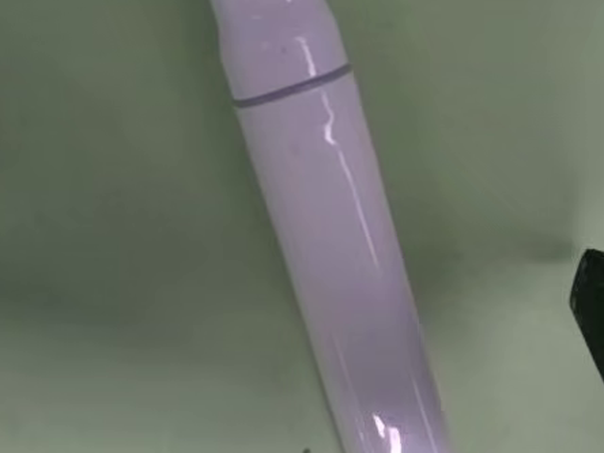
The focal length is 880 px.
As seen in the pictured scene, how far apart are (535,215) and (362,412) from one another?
41 mm

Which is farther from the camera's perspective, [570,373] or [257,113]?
[570,373]

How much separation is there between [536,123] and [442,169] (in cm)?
1.5

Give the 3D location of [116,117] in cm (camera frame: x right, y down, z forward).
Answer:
(-2.7, -1.6, 12.7)

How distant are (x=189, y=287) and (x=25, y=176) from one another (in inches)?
1.19

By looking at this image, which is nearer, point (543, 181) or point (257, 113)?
point (257, 113)

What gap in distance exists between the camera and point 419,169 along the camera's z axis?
137mm

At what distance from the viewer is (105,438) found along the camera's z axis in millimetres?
138

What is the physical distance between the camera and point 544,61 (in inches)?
5.37

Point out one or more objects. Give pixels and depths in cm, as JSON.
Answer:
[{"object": "white marker", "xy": [329, 263], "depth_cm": 12.6}]

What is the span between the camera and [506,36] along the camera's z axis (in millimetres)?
135

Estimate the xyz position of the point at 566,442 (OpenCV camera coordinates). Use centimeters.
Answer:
(4.4, 3.7, 15.3)

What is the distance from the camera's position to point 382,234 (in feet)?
0.42

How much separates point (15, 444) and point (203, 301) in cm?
3.9

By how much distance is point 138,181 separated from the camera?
0.427 feet

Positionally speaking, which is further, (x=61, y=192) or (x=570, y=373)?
(x=570, y=373)

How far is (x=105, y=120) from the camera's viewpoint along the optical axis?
0.13 m

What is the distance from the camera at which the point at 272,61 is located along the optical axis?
11.7cm
